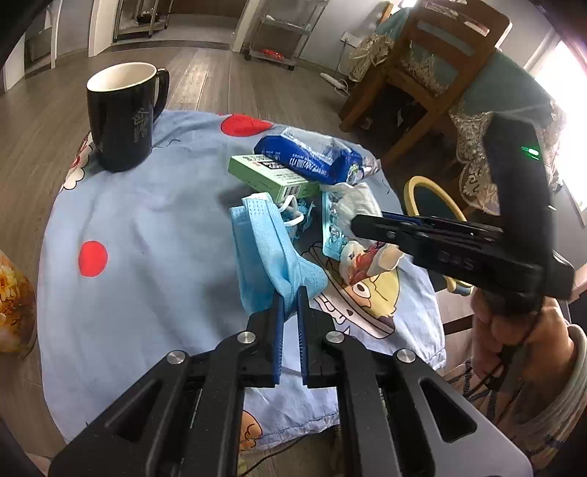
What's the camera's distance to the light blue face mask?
120 mm
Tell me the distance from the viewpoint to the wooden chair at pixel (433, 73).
508 mm
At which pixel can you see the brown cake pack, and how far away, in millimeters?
No brown cake pack in view, so I can't say.
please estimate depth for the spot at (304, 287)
120 mm
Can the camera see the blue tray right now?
No
